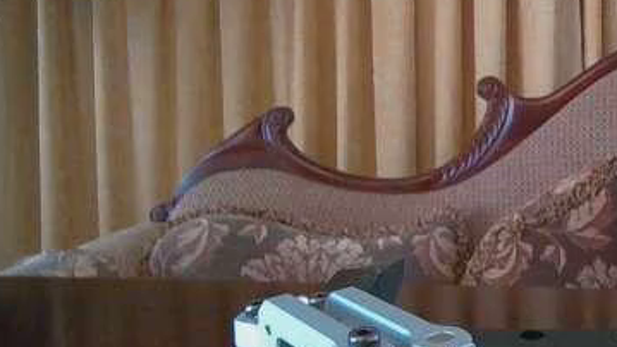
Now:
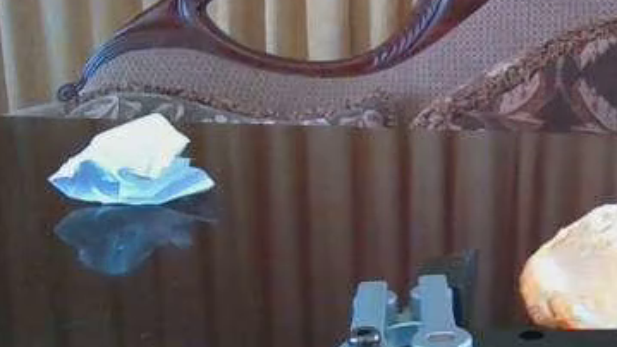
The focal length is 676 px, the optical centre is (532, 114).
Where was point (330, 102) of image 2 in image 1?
[402, 219]
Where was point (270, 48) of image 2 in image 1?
[342, 166]
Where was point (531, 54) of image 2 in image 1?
[597, 170]
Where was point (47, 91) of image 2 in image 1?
[135, 208]
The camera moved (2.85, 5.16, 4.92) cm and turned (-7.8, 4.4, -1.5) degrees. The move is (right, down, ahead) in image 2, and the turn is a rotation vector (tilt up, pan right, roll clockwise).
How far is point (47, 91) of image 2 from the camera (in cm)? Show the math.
In image 1: (135, 208)
Lens distortion: too large to triangulate
Depth by eye ~ 216.3 cm
